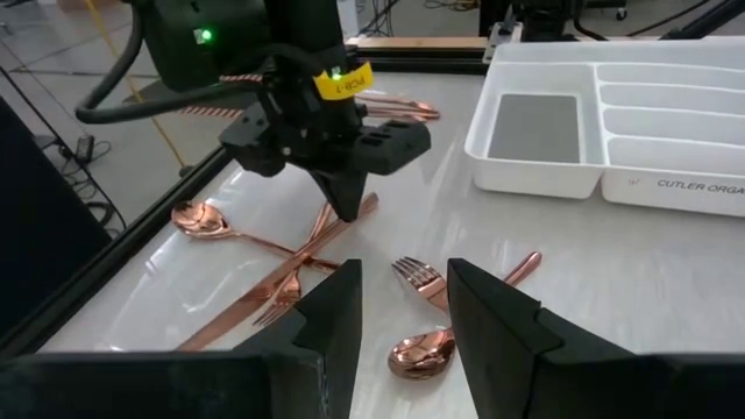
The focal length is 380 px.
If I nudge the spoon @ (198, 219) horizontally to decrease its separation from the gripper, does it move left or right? right
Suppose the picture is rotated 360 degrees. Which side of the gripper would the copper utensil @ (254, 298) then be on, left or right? left
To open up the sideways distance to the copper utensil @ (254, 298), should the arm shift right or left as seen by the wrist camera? right
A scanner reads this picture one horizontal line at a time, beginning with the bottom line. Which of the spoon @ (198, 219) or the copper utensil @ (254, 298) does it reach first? the copper utensil
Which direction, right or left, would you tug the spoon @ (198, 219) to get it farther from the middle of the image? left
